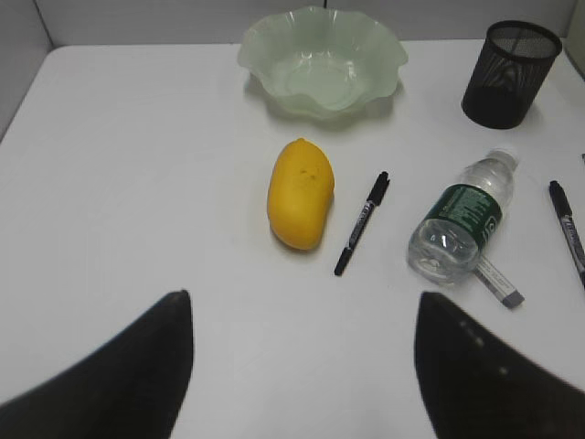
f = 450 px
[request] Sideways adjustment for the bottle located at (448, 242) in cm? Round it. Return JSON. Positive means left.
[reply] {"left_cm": -13}
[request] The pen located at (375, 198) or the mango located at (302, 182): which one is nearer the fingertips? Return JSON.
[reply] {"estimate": "mango"}
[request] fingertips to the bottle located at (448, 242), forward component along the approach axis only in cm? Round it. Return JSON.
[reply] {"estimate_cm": 26}
